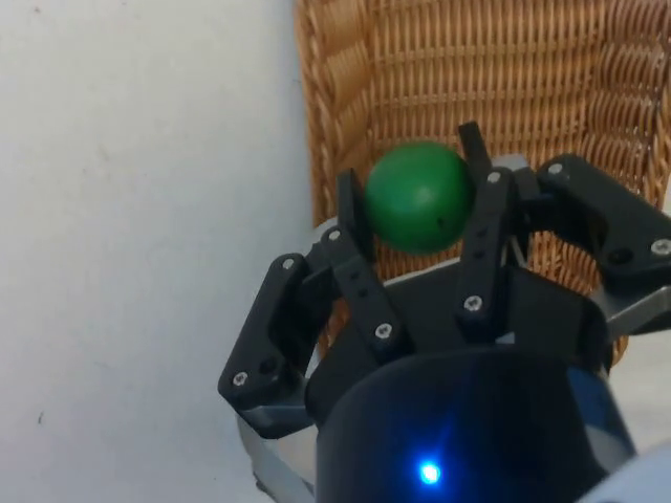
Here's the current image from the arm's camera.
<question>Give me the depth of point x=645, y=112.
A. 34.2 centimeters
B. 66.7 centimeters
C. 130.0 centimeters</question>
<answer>A</answer>
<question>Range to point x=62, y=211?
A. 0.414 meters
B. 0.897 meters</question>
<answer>A</answer>
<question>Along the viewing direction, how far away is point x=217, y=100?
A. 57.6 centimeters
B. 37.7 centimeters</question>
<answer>B</answer>
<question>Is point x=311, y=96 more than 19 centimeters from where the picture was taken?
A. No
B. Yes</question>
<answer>B</answer>
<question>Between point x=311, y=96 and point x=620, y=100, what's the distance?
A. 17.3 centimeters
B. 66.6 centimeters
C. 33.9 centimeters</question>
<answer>A</answer>
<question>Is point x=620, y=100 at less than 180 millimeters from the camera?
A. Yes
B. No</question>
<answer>B</answer>
